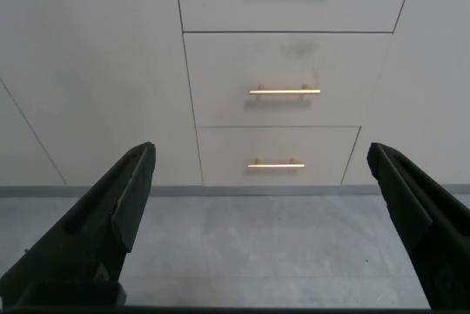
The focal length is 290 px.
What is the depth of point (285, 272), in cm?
71.5
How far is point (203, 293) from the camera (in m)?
0.681
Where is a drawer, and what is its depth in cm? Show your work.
Position in the image: (318, 146)
Opposite edges: (200, 156), (349, 156)
Size in pixels = 349 − 200 = 149 px
Physical size ≈ 39.8 cm
Distance from the camera = focal length × physical size / size in pixels = 290 × 39.8 / 149 = 77.5 cm
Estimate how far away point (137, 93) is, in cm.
61.7
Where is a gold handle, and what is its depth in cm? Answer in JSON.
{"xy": [306, 91], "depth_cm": 60.1}
